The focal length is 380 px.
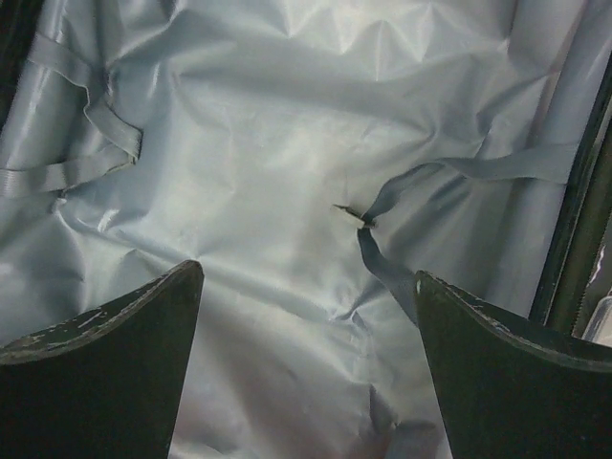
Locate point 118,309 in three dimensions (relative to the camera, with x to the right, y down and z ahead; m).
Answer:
(-0.053, 0.021, 0.103)

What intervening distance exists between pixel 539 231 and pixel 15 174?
36.4 centimetres

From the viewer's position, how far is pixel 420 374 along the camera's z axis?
0.270 m

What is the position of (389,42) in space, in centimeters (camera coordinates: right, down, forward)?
(6.7, -16.2, 31.4)

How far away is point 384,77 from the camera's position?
31.0 centimetres

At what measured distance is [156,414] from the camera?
106 mm

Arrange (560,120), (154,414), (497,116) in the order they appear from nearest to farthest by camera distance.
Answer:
(154,414), (560,120), (497,116)

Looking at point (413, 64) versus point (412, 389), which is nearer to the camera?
point (412, 389)

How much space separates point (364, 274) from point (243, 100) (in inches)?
7.18

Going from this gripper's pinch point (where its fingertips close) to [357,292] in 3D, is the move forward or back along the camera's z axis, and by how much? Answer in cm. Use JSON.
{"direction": "forward", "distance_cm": 13.3}

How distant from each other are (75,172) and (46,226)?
54mm

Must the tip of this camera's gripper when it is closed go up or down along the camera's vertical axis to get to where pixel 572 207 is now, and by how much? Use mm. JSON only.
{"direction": "up", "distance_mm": 33}

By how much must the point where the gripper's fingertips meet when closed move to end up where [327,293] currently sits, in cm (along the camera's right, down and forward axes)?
(1.5, 2.7, 14.2)

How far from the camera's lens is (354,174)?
0.969 ft

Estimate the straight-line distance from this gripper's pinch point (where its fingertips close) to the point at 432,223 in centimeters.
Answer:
15.0

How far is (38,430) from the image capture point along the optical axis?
0.063 metres

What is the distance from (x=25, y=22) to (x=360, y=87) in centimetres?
25.8

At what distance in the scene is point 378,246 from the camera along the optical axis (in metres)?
0.282

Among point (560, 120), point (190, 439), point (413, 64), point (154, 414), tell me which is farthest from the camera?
point (413, 64)

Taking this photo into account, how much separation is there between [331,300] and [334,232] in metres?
0.053

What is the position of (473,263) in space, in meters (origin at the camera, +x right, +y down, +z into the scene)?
(0.109, 0.020, 0.248)

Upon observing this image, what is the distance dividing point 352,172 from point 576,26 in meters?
0.171

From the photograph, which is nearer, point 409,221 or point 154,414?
point 154,414

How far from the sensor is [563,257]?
0.611 ft

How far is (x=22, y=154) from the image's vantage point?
28.9cm

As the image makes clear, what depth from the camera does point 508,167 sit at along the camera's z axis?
0.732 feet

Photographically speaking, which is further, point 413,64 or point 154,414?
point 413,64
